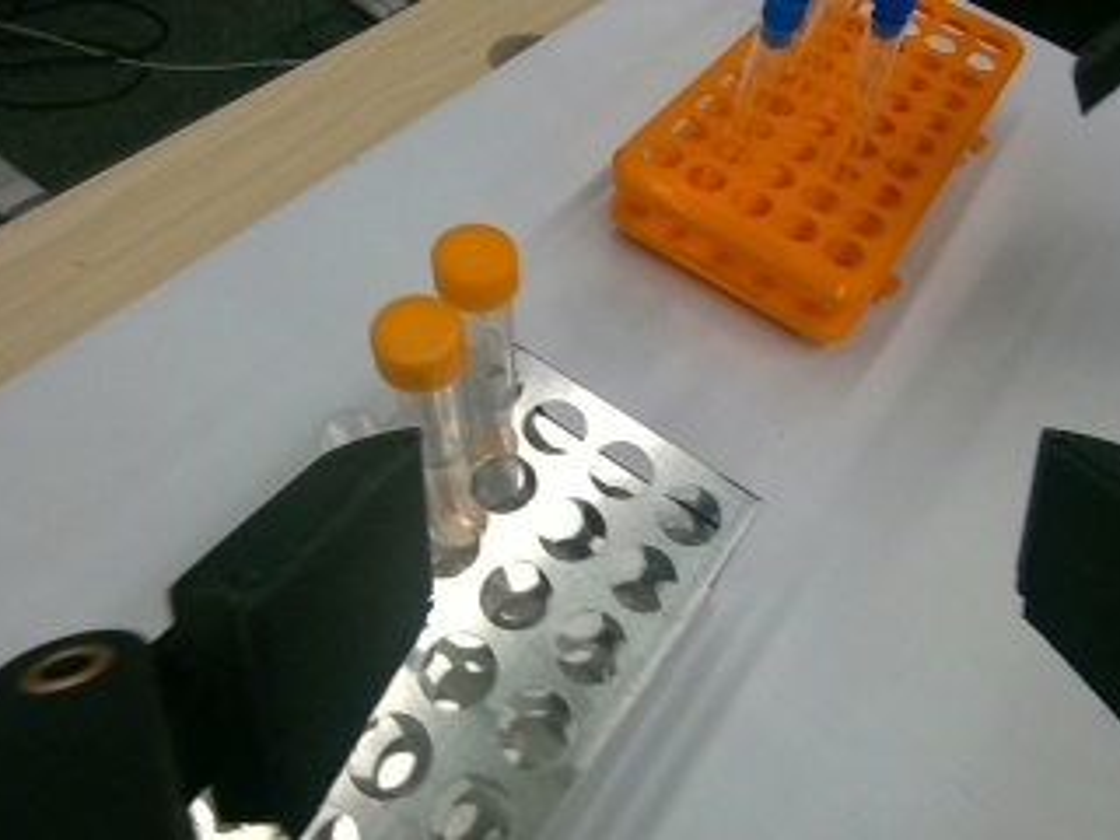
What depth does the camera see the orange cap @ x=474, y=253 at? approximately 18.3 centimetres
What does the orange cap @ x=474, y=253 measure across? approximately 1.9 centimetres
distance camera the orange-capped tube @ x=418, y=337 approximately 17.0 centimetres
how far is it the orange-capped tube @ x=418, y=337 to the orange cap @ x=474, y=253 approximately 2.7 centimetres
